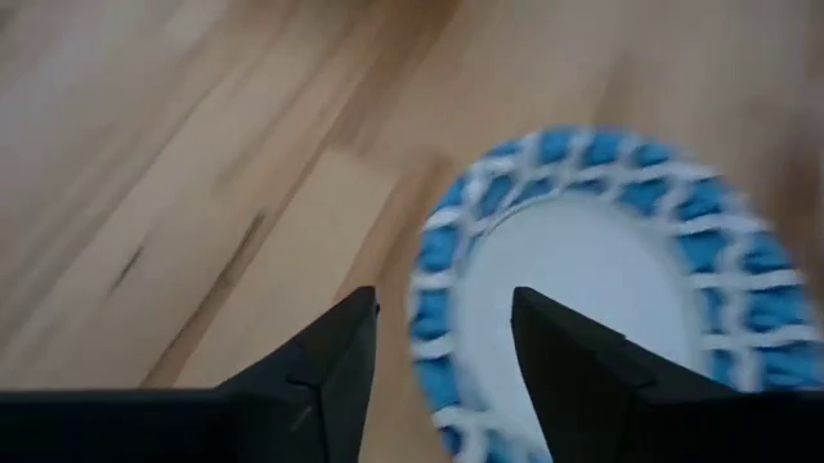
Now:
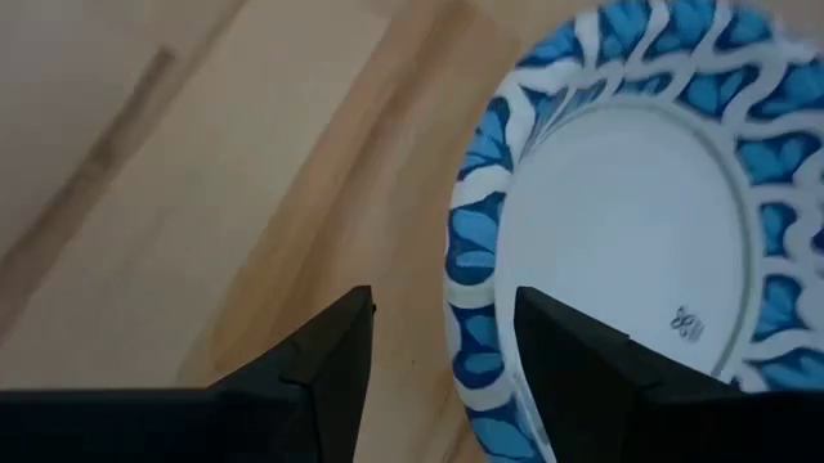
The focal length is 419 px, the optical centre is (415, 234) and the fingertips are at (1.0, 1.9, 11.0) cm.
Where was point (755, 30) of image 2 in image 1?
[660, 154]
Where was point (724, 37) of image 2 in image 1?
[638, 158]
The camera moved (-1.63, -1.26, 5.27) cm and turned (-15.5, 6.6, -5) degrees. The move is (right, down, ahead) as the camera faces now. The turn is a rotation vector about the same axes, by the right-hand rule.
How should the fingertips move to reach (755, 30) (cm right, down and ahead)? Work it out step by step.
Same point in image 1: (660, 154)
Lens distortion: small
With the camera's turn undone = (660, 154) rotated by (15.5, -6.6, 5) degrees = (627, 57)
Parallax in x = 627 − 755 = -128 px
Pixels from centre = 627 − 415 = 212 px
Depth = (focal length × move right − pixels from centre × move ahead) / parallax = (419 × (-1.63) − 212 × 5.27) / (-128) = (-682.97 − 1117.24) / (-128) = -1800.21 / (-128) = 14.1 cm
Right of the camera ≈ 11.6 cm
Down from the camera ≈ -7.0 cm
Offset = (right, down, depth) − fingertips = (11.6, -7.0, 14.1) − (1.0, 1.9, 11.0) = (10.6, -8.9, 3.1) cm
Between the fingers? no
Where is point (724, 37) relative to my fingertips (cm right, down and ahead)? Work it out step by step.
Same point in image 1: (638, 158)
Lens distortion: small
With the camera's turn undone = (638, 158) rotated by (15.5, -6.6, 5) degrees = (605, 59)
Parallax in x = 605 − 724 = -119 px
Pixels from centre = 605 − 415 = 190 px
Depth = (focal length × move right − pixels from centre × move ahead) / parallax = (419 × (-1.63) − 190 × 5.27) / (-119) = (-682.97 − 1001.3) / (-119) = -1684.27 / (-119) = 14.2 cm
Right of the camera ≈ 10.7 cm
Down from the camera ≈ -6.7 cm
Offset = (right, down, depth) − fingertips = (10.7, -6.7, 14.2) − (1.0, 1.9, 11.0) = (9.7, -8.6, 3.2) cm
Between the fingers? no
